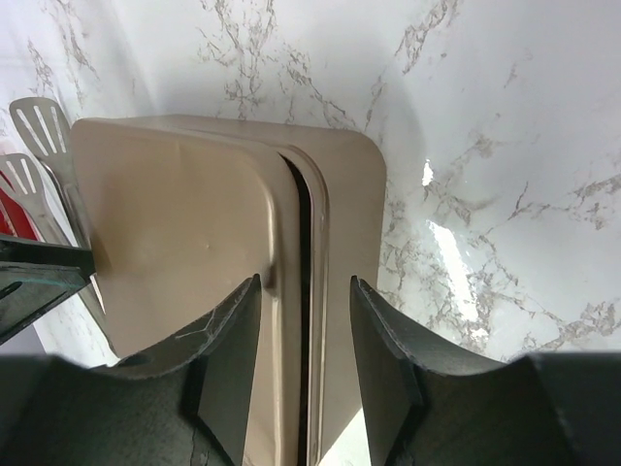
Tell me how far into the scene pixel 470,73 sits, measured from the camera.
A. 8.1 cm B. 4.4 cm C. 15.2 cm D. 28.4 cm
C
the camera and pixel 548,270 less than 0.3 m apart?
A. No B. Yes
B
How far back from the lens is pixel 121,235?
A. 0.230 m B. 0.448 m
A
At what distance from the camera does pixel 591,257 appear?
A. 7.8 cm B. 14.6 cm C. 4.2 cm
B
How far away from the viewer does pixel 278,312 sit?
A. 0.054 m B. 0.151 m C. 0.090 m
B
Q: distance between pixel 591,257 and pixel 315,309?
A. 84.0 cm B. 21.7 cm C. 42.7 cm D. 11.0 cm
D
